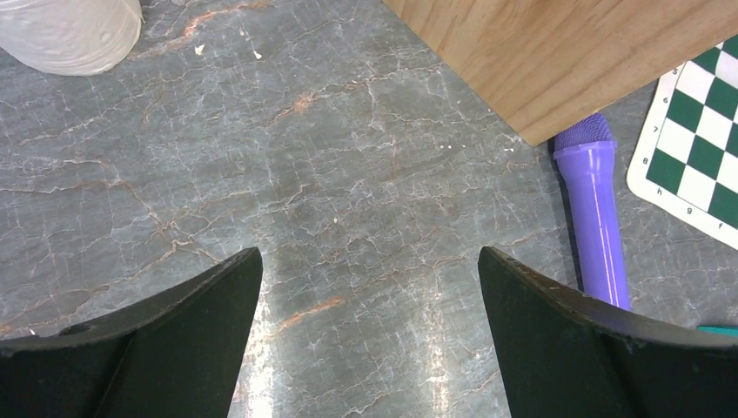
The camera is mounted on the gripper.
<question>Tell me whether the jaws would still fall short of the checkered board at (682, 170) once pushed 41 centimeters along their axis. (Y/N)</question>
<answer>N</answer>
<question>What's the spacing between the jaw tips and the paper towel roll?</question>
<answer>About 27.0 centimeters</answer>
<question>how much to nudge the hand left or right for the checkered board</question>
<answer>Right by 31.2 centimeters</answer>
